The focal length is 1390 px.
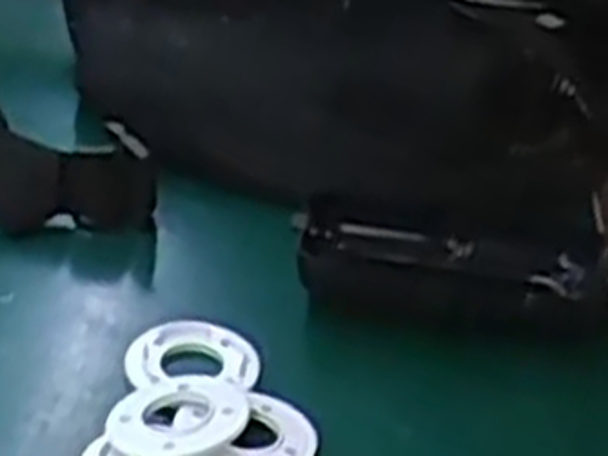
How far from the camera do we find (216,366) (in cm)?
48.0

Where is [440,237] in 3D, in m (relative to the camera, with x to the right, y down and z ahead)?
(0.053, 0.004, 0.546)

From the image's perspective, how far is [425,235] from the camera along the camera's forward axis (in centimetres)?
54.4

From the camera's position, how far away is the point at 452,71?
58.8 centimetres

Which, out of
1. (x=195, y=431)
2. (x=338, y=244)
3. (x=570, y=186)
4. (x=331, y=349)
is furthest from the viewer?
(x=570, y=186)

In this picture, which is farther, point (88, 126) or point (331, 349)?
point (88, 126)

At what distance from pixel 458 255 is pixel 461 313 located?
3.3 cm

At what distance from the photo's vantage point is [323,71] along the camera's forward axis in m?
0.595

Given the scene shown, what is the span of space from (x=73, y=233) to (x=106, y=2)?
0.156m

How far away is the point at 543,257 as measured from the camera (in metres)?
0.539

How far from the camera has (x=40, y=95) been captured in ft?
2.122

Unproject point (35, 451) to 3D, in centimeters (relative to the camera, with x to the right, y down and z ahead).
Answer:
(-9.0, 7.5, 45.7)

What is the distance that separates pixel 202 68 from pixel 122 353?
0.174 m

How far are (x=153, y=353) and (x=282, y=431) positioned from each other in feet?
0.200

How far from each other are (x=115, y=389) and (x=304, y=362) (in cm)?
6.6

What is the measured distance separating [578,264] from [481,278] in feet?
0.121

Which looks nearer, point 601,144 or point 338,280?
point 338,280

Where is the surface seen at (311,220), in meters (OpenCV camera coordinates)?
(0.003, -0.003, 0.536)

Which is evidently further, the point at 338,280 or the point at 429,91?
the point at 429,91

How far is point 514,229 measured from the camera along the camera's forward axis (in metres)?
0.552

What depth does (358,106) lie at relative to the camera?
599 mm

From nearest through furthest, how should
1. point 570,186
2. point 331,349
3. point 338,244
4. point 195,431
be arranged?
point 195,431, point 331,349, point 338,244, point 570,186

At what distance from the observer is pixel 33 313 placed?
50.8cm
